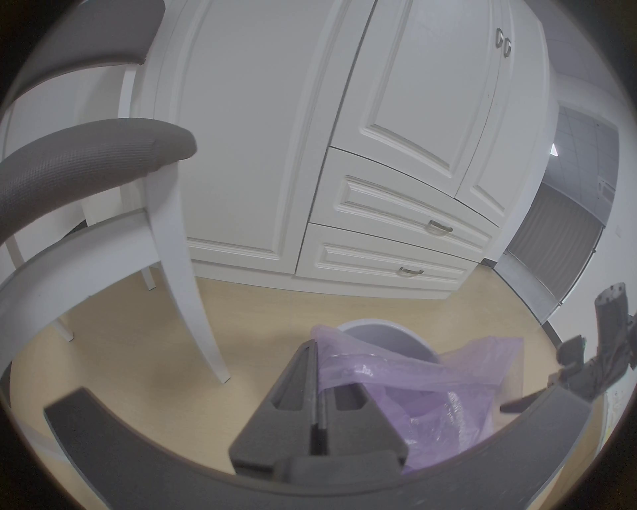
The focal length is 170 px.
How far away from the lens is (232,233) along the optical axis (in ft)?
1.360

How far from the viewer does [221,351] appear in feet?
1.156

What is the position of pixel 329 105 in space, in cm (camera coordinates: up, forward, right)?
(29.3, 26.9, 2.3)

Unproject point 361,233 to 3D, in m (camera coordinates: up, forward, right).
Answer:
(0.060, 0.458, 0.117)

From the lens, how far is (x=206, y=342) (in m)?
0.195

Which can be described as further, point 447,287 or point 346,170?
point 447,287

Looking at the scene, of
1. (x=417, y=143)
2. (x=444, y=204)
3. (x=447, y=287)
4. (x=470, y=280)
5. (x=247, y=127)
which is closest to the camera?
(x=247, y=127)

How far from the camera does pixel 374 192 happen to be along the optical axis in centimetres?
38.8

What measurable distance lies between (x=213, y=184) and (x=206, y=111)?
0.519ft

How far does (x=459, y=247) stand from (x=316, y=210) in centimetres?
55.4

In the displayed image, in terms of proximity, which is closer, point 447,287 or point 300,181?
point 300,181

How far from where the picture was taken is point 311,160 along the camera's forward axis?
334 millimetres

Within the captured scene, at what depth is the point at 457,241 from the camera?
51.2cm

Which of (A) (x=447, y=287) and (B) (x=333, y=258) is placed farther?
(A) (x=447, y=287)

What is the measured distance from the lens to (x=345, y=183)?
0.370 metres

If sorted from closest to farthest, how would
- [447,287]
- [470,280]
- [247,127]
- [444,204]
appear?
[247,127]
[444,204]
[447,287]
[470,280]

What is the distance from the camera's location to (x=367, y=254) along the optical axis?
0.506 meters

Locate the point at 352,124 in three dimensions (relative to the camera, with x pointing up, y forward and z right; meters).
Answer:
(0.268, 0.295, 0.071)

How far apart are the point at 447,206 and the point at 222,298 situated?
2.382ft

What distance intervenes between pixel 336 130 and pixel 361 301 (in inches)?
21.43

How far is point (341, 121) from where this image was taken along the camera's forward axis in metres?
0.290

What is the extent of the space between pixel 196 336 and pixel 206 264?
1.189 ft

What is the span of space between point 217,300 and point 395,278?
0.593 meters
